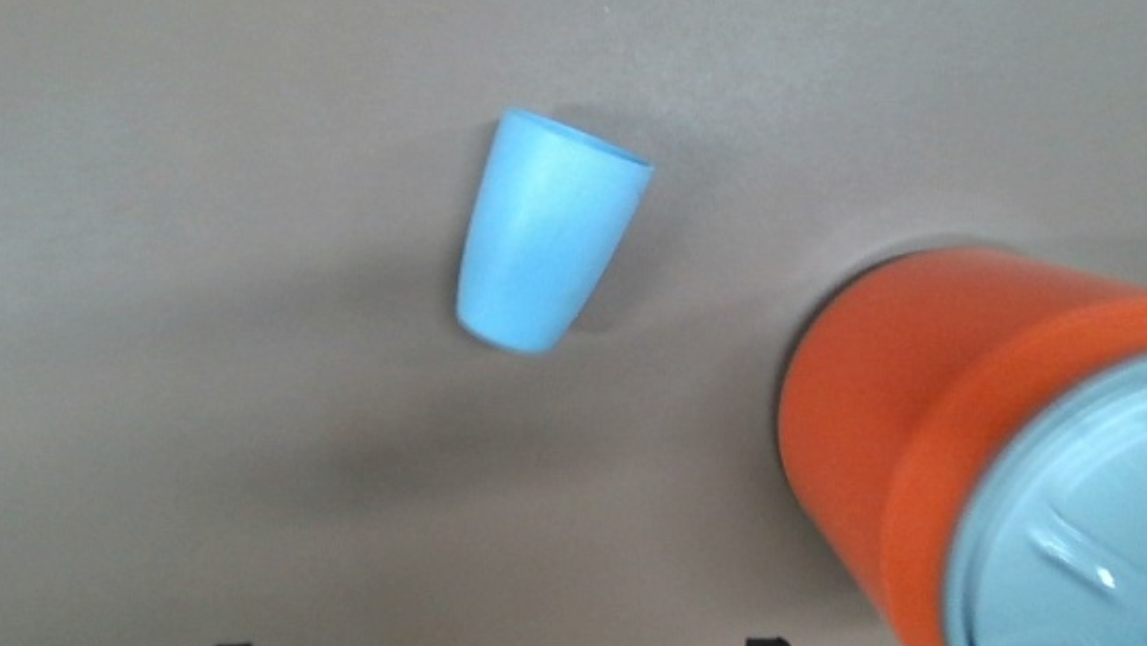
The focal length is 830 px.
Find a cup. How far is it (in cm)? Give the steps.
Location: (551, 232)
Edge pixels: (474, 211), (606, 267)
Span in pixels = √((606 - 474)² + (267 - 211)²) = 143 px
True span ≈ 6.9 cm
Distance from the camera = focal length × true span / span in pixels = 830 × 6.9 / 143 = 40.0 cm
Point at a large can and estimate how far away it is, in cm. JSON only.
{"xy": [983, 456], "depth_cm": 26.6}
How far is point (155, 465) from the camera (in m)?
0.48
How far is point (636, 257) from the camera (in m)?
0.45
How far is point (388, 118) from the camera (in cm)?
43.1
